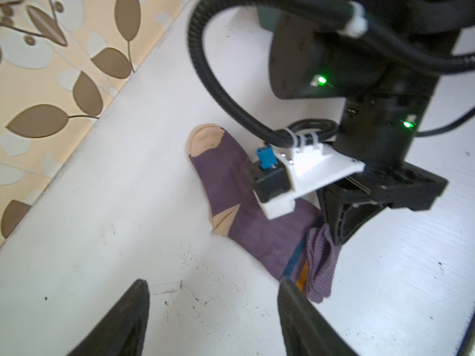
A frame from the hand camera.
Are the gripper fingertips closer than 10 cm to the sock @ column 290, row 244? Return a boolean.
false

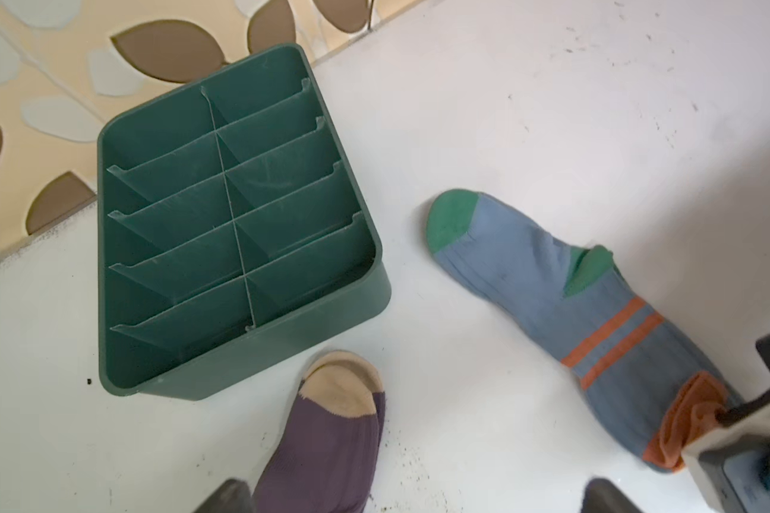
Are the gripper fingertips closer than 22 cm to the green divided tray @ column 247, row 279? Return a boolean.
false

